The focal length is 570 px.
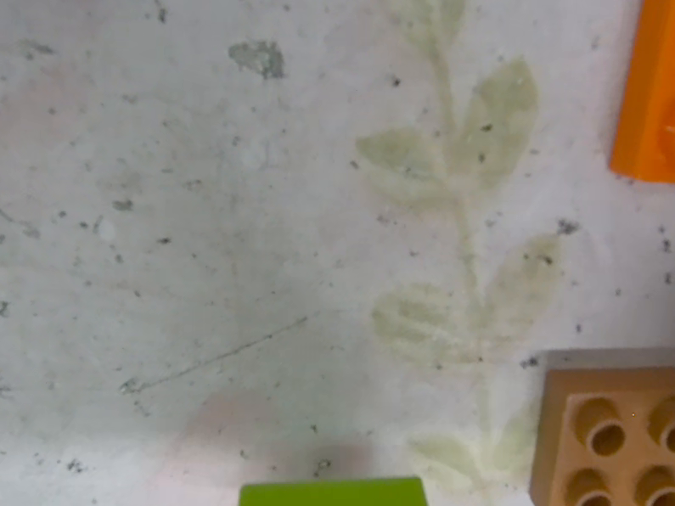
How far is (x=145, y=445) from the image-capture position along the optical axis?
4.79 inches

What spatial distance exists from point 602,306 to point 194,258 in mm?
86

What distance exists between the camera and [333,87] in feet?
0.34

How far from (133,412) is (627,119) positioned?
112 mm

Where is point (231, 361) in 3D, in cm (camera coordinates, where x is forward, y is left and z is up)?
(11.8, 2.2, -2.1)

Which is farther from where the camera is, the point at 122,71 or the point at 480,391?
the point at 480,391

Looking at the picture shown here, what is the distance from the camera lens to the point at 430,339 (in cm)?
12.1

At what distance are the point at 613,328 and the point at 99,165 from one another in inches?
4.31

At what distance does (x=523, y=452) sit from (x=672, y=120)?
7.4 centimetres

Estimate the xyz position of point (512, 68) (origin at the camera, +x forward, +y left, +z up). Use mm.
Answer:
(107, -32, 32)

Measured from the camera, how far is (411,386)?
12.4cm

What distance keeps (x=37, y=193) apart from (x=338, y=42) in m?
0.06

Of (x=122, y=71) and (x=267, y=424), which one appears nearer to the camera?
(x=122, y=71)

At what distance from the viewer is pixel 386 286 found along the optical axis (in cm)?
11.7

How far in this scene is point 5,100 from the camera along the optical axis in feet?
0.33

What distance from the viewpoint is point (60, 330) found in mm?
113

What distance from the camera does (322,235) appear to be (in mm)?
112

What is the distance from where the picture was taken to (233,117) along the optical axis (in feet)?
0.34

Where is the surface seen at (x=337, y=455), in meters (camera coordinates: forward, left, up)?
(0.127, 0.000, -0.042)

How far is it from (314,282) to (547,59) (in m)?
0.06
